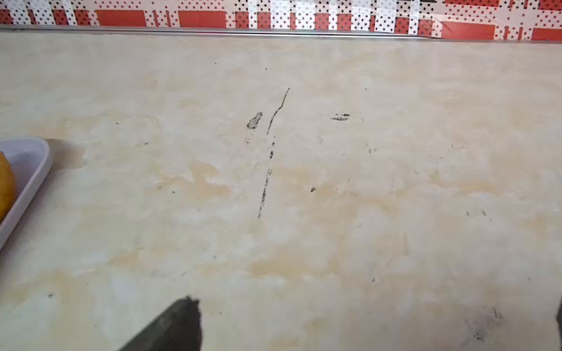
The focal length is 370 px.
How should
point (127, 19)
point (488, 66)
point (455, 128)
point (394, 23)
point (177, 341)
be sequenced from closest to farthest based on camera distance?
point (177, 341)
point (455, 128)
point (488, 66)
point (394, 23)
point (127, 19)

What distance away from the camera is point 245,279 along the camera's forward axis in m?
0.243

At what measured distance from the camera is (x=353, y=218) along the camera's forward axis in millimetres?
253

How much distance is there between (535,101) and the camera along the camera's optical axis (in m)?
0.293

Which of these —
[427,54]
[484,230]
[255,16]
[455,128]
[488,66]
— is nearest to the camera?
[484,230]

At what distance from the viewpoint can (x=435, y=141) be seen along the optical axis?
28.5cm

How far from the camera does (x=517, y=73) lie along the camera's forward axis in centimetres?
32.4

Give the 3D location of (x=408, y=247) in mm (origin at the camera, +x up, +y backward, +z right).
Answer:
(-43, -231, 81)

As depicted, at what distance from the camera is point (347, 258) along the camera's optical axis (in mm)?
236

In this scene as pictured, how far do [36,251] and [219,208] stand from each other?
109 mm

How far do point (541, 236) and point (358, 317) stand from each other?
12.6 centimetres

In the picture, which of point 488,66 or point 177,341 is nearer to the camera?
point 177,341

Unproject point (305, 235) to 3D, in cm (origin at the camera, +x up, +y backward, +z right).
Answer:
(-3.5, -25.3, 1.9)

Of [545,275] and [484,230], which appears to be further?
[484,230]

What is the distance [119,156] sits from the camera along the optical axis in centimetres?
34.0

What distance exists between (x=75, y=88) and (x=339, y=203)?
0.991 ft

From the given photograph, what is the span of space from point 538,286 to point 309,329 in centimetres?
13.2

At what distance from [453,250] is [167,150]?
9.19 inches

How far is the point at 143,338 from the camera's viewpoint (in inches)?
3.89

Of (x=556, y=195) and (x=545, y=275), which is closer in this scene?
(x=545, y=275)

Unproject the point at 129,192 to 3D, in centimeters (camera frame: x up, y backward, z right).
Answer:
(-0.8, -31.0, -10.3)

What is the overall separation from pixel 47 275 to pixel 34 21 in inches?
18.52

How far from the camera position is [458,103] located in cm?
31.0
